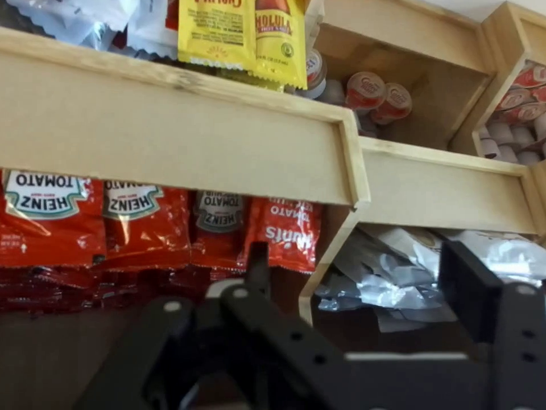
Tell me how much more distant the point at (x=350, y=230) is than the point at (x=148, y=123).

The difference in camera distance, the point at (x=350, y=230) minus the point at (x=148, y=123), is 39 millimeters.

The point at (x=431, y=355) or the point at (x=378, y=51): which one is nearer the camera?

Checking the point at (x=431, y=355) against the point at (x=378, y=51), the one with less depth is the point at (x=431, y=355).

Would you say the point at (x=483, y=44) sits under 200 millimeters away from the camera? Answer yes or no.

no

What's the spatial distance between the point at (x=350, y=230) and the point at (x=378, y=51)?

The vector from the point at (x=350, y=230) to the point at (x=378, y=51) has a length of 199 millimeters.

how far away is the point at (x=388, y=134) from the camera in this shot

The range from the camera to the point at (x=388, y=134) is 391 millimeters.

